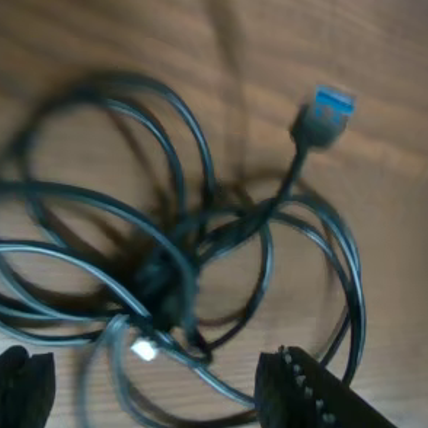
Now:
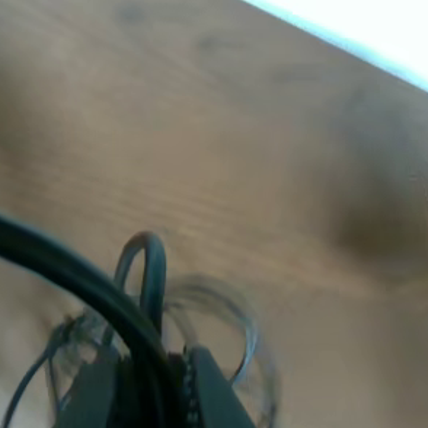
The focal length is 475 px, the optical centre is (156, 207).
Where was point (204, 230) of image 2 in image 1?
[150, 29]
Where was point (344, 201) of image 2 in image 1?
out of view
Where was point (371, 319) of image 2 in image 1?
[424, 212]
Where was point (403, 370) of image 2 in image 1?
out of view
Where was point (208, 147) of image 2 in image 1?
out of view
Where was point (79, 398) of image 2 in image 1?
on the gripper
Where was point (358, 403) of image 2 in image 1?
[371, 339]
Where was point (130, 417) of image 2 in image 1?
on the gripper
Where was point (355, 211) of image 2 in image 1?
out of view
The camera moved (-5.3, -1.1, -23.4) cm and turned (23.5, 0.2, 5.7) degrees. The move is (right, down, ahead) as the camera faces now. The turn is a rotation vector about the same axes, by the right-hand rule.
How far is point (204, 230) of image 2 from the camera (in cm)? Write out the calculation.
Same point in image 1: (150, 29)
Lens distortion: small
With the camera's turn undone = (150, 29) rotated by (-23.5, -0.2, -5.7) degrees = (142, 233)
Parallax in x = 142 - 204 = -62 px
Pixels from centre = 142 - 156 = -14 px
Depth = (focal length · move right - pixels from centre · move ahead) / parallax = (475 · (-5.3) - (-14) · (-23.4)) / (-62) = (-2517.5 - 327.6) / (-62) = -2845.1 / (-62) = 45.9 cm
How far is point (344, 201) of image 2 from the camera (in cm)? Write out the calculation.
Same point in image 1: out of view, so can't triangulate
Depth ≈ 57.3 cm
